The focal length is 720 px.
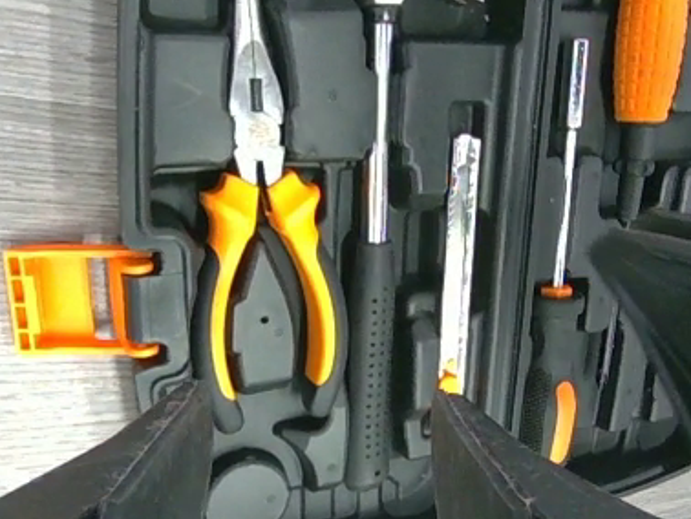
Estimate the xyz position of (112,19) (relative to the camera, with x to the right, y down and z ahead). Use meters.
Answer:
(-0.074, -0.076, 0.232)

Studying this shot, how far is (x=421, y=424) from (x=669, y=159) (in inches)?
6.68

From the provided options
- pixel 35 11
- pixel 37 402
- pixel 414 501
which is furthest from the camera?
pixel 414 501

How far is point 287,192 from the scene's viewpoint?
24.4 cm

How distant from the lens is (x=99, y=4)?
229mm

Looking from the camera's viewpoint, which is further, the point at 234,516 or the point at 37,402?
the point at 234,516

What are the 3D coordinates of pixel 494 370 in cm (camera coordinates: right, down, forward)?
(6.2, 4.6, 29.7)

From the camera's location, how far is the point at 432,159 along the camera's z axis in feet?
0.871

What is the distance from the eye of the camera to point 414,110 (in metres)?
0.257

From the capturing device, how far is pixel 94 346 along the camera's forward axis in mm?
240

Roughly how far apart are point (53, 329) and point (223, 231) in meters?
0.068

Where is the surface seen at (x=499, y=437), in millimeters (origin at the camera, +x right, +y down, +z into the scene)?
(24, 28, 110)

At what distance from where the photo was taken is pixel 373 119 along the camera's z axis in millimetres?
251

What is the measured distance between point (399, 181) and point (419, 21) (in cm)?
5.9

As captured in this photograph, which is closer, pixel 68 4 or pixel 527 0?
pixel 68 4

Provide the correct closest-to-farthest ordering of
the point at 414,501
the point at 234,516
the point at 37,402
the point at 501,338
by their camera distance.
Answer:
the point at 37,402, the point at 234,516, the point at 501,338, the point at 414,501

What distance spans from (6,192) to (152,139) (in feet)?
0.177

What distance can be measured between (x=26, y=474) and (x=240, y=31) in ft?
0.564

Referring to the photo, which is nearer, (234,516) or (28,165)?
(28,165)

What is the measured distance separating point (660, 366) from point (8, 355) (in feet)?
0.699

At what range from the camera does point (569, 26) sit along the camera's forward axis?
0.292 m

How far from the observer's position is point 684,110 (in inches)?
12.45

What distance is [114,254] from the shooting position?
22.8 centimetres
